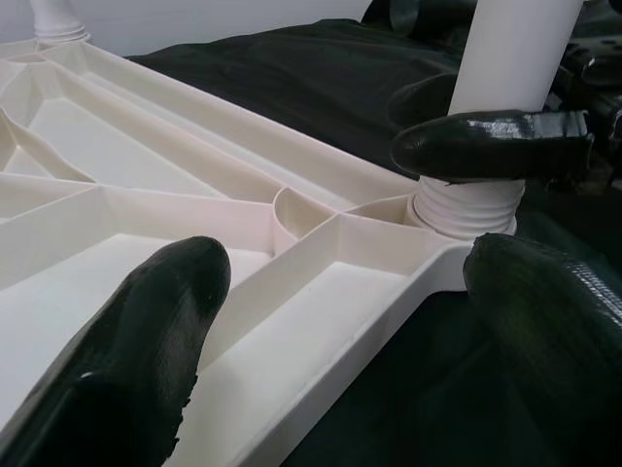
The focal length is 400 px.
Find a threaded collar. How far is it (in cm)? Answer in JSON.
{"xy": [461, 209], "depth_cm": 14.6}
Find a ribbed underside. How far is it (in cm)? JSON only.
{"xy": [117, 194], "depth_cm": 17.6}
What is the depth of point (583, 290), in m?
0.07
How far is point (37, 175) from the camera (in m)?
0.22
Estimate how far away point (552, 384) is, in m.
0.07
